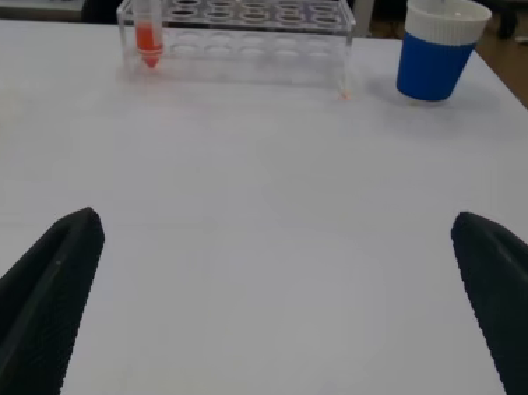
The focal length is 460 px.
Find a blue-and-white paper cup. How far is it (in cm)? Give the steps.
Position in the image: (444, 32)
Edge pixels: (402, 43), (470, 53)
Apparent size = sqrt((470 - 402)**2 + (53 - 43)**2) = 69 px
Actual size ~ 6.5 cm
Depth = focal length * actual size / apparent size = 460 * 6.5 / 69 = 43.3 cm
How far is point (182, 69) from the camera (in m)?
0.524
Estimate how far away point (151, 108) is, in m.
0.459
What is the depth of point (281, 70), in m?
0.527
